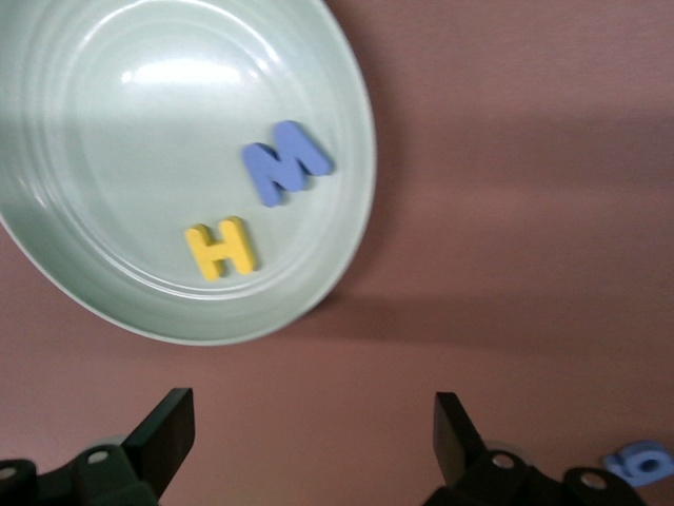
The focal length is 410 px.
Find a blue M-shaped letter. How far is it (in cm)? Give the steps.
Position in the image: (277, 169)
Edges: (252, 180), (312, 142)
Apparent size = √((312 − 252)² + (180 − 142)²) = 71 px
Actual size ≈ 3.5 cm
Distance = focal length × actual size / apparent size = 410 × 3.5 / 71 = 20.2 cm
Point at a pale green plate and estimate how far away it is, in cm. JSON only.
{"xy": [134, 102], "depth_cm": 20.2}
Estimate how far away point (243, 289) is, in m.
0.230
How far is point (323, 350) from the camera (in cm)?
24.8
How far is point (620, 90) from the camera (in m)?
0.175
